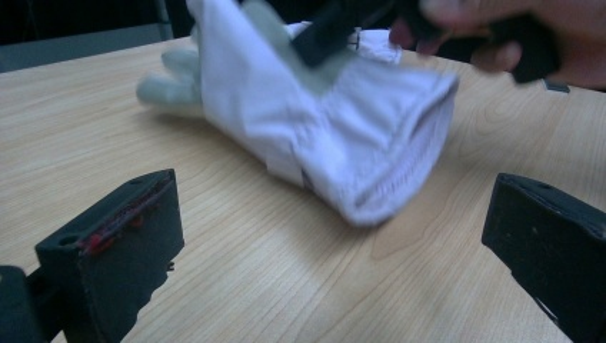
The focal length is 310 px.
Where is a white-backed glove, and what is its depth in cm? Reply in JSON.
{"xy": [343, 122], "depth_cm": 17.9}
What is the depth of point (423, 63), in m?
0.420
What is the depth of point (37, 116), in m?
0.280
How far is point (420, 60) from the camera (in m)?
0.428
